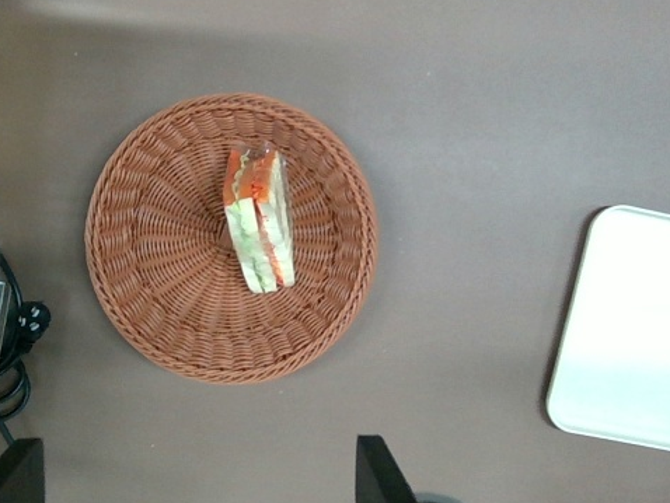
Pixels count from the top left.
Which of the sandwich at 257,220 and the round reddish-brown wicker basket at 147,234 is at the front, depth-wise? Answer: sandwich
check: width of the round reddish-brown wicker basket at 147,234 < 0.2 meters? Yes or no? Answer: No
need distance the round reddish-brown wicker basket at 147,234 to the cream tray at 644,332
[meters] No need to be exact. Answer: 0.56
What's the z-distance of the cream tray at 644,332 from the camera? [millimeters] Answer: 611
